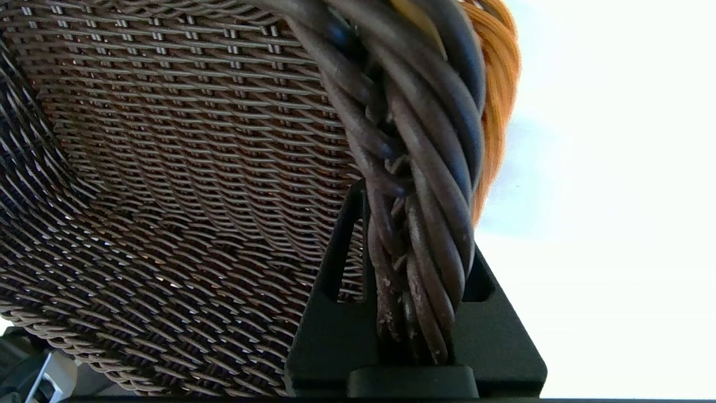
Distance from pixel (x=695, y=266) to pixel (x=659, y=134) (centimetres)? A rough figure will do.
10 centimetres
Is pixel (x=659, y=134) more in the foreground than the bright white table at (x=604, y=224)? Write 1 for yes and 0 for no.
1
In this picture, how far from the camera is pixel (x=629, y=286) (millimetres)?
263 millimetres
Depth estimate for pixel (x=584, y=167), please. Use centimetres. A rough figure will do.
24 centimetres
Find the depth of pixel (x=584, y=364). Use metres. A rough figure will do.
0.31 metres
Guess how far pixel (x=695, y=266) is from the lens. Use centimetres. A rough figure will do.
24 centimetres
